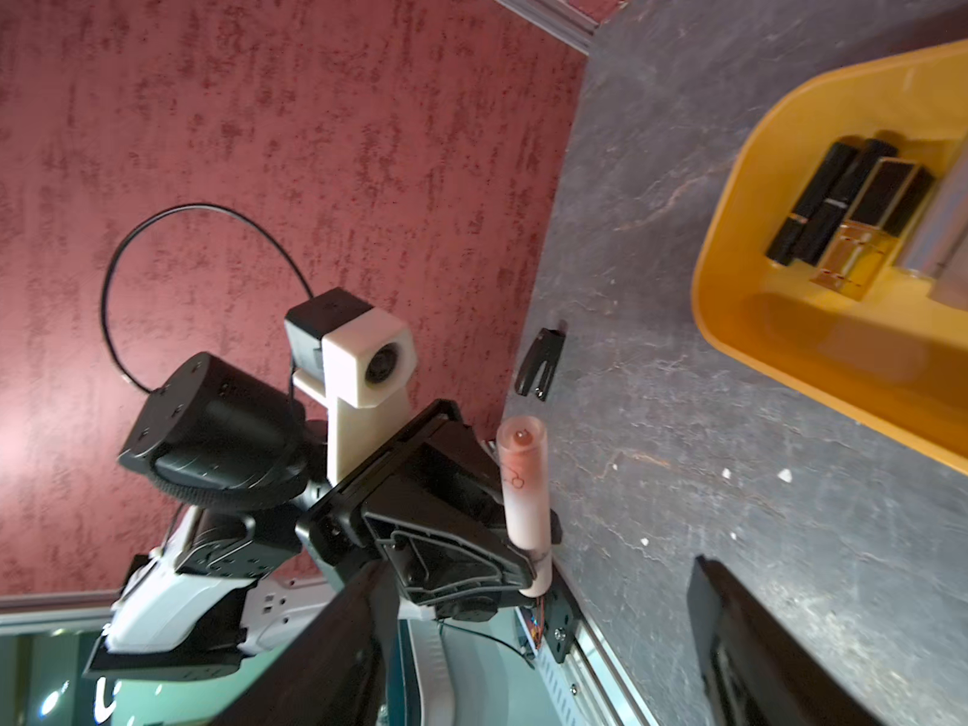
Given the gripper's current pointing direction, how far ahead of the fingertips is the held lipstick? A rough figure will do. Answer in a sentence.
The forward offset of the held lipstick from the gripper's fingertips along the approach axis is 0.05 m.
